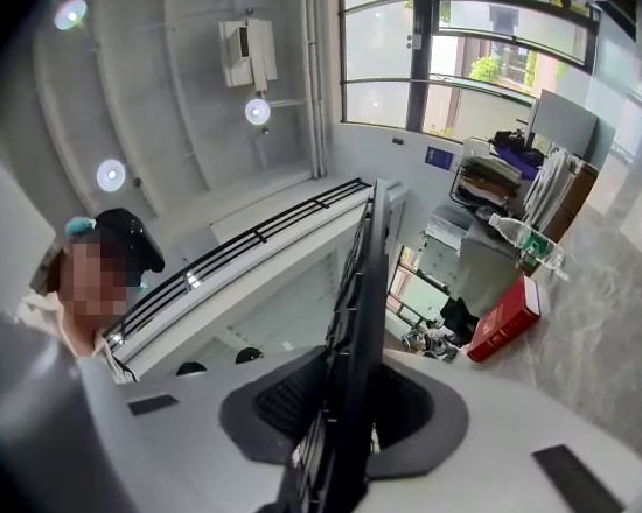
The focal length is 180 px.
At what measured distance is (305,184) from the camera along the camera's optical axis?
4.49 m

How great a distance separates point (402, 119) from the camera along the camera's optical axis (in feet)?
9.18

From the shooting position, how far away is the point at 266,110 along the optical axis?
3127 mm

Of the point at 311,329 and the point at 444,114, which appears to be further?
the point at 311,329

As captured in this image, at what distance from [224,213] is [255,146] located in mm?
2077

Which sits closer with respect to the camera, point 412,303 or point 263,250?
point 263,250

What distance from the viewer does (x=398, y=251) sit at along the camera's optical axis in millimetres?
4540

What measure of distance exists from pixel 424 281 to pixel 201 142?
6.81 meters

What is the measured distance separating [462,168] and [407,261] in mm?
3029

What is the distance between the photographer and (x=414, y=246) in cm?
384.8

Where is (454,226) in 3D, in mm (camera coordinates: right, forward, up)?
(2214, 2450, 521)

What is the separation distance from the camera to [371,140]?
130.01 inches

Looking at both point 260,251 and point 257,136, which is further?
point 257,136

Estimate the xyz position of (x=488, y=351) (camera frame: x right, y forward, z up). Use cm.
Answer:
(47.9, 33.9, -27.7)

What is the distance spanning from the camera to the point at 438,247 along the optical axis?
290.2 cm

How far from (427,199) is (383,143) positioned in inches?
57.61

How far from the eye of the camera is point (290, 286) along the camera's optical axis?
2829 mm

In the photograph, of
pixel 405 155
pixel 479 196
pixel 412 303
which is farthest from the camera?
pixel 412 303

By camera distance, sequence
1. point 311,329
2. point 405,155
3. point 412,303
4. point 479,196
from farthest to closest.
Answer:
point 412,303
point 311,329
point 405,155
point 479,196

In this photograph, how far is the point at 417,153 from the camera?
2.68 metres

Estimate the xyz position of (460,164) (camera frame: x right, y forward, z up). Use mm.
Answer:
(2073, 2037, 1431)

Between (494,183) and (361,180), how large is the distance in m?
2.96

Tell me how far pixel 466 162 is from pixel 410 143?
1.17 m
